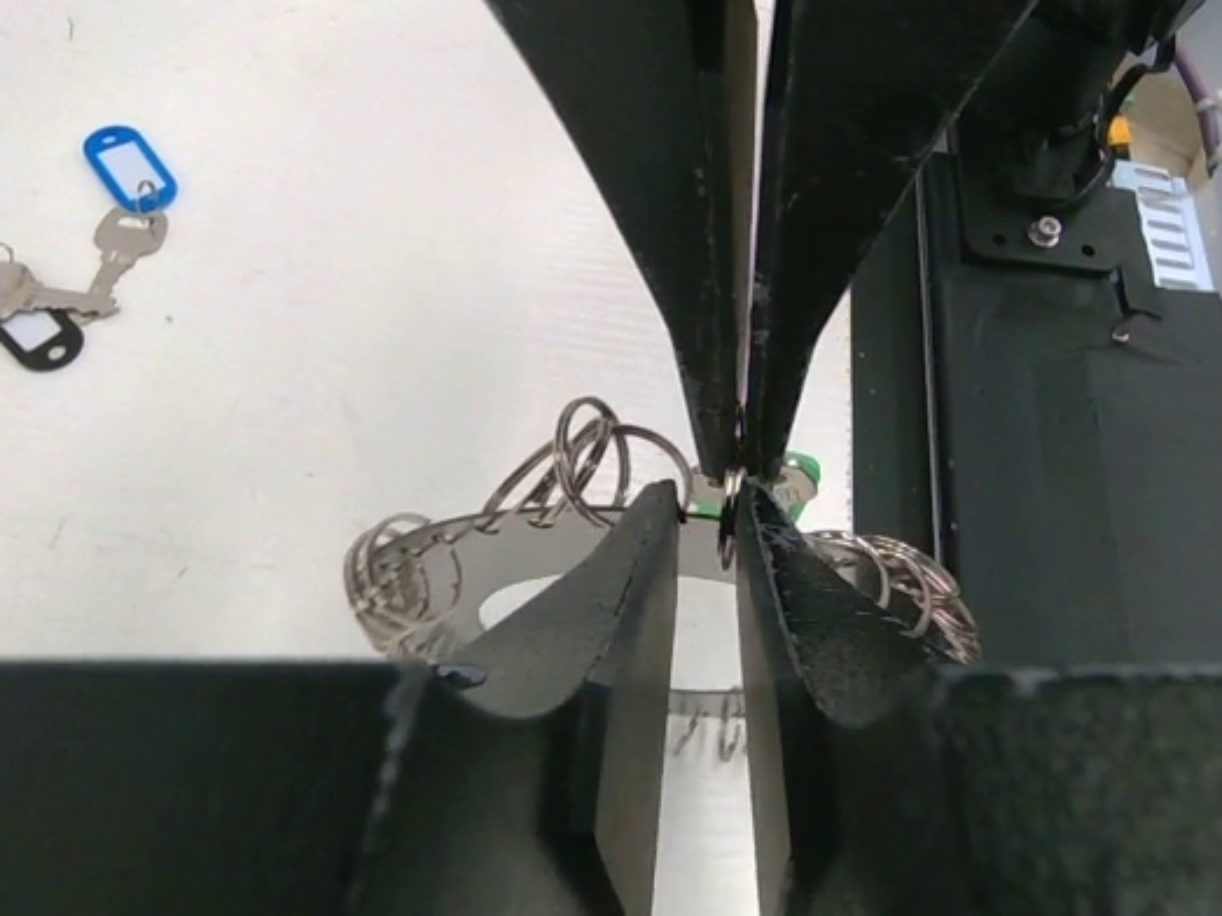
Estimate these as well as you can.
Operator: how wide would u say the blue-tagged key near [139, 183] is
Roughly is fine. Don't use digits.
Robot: One inch
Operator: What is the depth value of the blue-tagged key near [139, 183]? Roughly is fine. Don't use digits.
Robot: Fourteen inches
